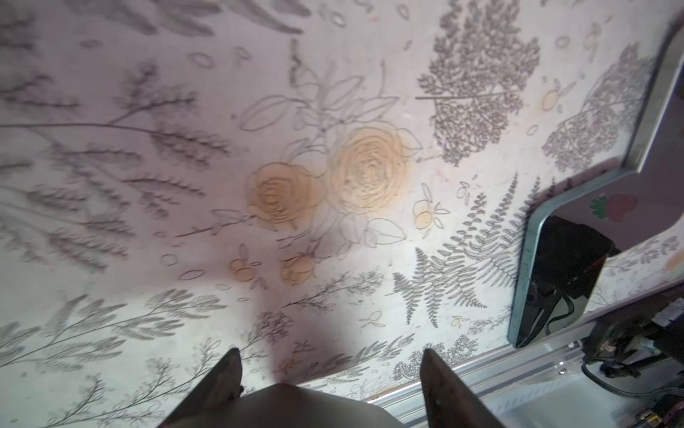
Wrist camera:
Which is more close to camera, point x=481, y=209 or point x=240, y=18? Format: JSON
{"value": "point x=240, y=18"}
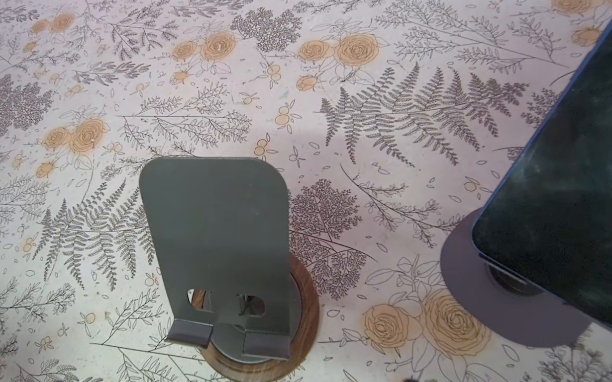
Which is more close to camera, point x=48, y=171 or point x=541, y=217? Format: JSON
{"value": "point x=541, y=217"}
